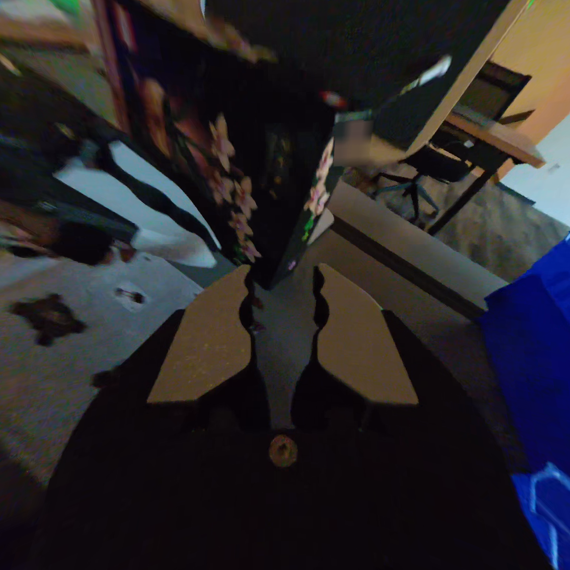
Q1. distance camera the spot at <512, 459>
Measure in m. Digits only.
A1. 0.251

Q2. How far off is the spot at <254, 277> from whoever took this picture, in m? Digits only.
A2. 0.294

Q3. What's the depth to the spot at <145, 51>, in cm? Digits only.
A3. 20.6

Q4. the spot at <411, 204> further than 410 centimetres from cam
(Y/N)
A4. N.

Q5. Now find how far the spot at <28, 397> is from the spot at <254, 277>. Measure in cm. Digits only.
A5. 21.0

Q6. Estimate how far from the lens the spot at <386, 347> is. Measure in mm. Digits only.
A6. 77

